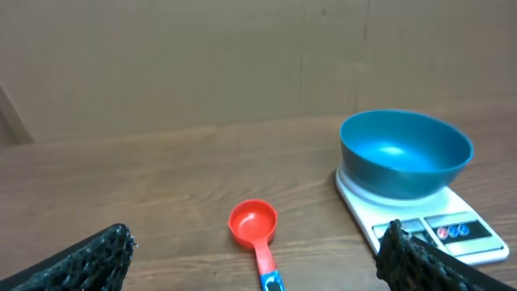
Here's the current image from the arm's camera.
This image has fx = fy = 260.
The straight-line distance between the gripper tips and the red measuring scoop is 11 inches.
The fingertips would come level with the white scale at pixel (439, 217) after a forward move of 8 inches.
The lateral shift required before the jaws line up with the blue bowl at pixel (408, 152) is 10 inches right.
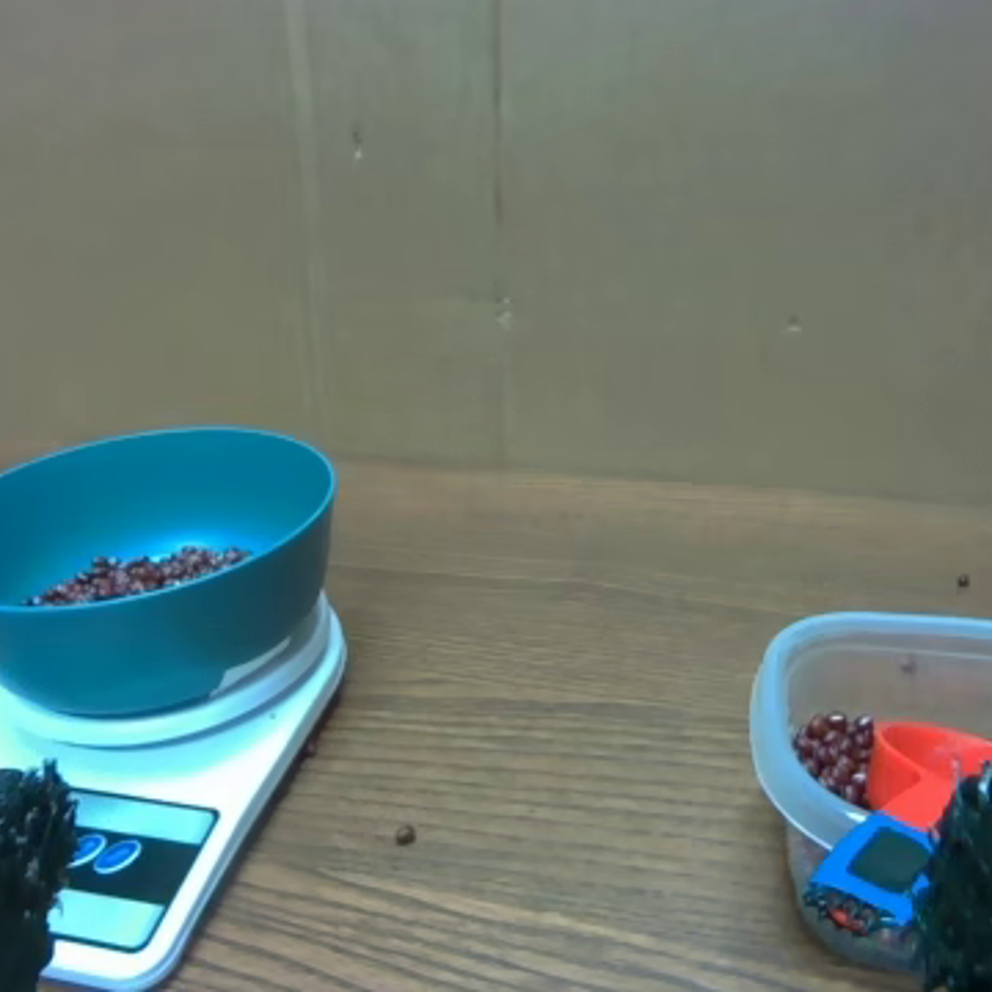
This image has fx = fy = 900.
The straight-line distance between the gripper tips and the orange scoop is 10 inches.
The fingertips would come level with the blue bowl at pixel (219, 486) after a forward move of 13 inches.
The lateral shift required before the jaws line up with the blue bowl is 6 inches left.
